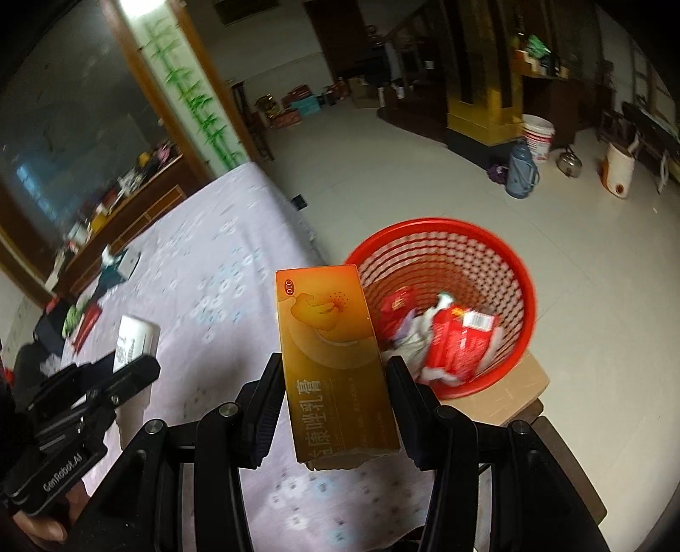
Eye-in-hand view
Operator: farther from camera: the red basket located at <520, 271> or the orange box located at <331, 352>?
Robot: The red basket is the more distant one.
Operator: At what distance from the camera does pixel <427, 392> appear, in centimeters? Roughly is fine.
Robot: About 9 centimeters from the camera.
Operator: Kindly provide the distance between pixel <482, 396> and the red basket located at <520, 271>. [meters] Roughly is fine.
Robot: ~0.20 meters
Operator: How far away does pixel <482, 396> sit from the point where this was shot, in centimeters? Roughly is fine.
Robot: Looks like 31 centimeters.
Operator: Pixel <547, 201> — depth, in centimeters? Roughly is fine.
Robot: The camera is 120 centimeters from pixel <547, 201>.
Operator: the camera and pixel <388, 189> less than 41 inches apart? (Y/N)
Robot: N.
